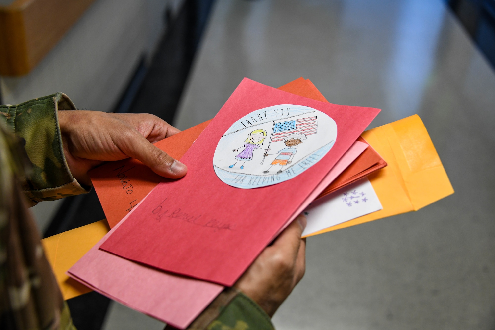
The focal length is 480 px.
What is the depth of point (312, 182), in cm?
33.0
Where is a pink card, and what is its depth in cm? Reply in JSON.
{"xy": [157, 282], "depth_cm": 32.4}
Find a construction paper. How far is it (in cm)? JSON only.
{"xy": [176, 148], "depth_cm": 41.2}
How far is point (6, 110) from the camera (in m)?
0.394
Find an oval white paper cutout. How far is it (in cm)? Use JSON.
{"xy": [281, 141], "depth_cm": 37.5}
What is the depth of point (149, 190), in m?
0.385
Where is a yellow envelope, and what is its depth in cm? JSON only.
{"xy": [403, 171], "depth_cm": 35.1}
